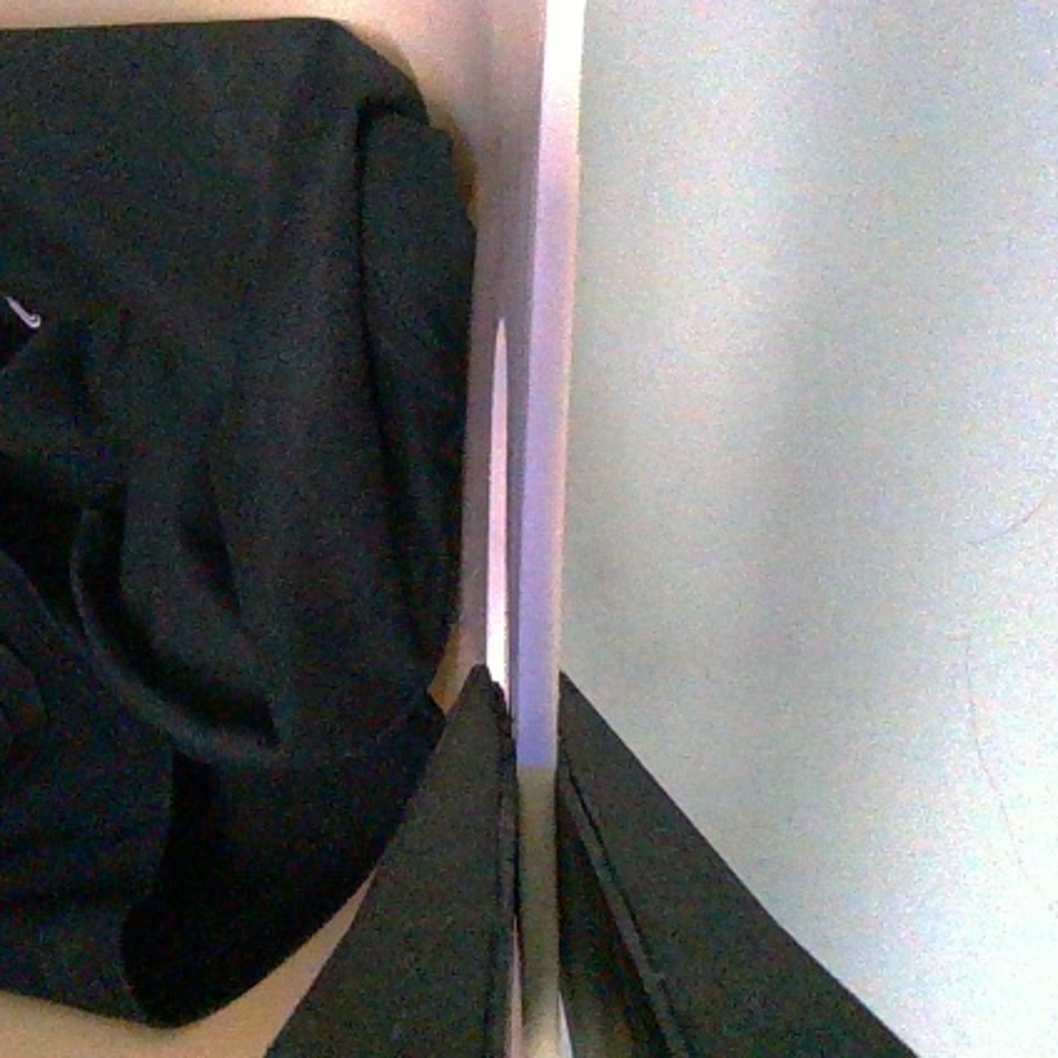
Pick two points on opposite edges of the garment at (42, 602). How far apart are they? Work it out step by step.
Physical span ≈ 23.6 cm
Endpoints: (42, 31), (42, 994)
Apparent span = 994 - 31 = 963 px
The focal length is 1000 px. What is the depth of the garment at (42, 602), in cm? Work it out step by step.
Distance = focal length · physical span / apparent span = 1000 · 23.6 / 963 = 24.5 cm
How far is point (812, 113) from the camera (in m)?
0.308
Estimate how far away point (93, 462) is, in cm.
26.4
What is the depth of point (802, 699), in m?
0.305
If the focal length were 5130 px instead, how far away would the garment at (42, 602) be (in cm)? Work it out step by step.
Distance = focal length · physical span / apparent span = 5130 · 23.6 / 963 = 125.7 cm
